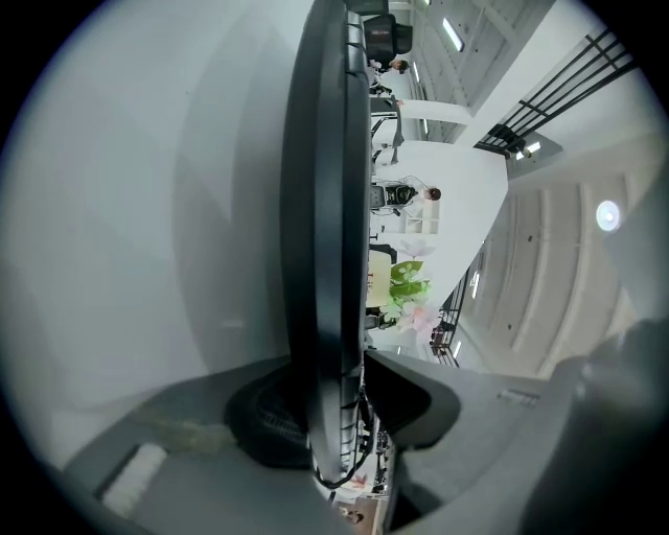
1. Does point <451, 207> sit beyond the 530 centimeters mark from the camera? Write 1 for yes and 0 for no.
0
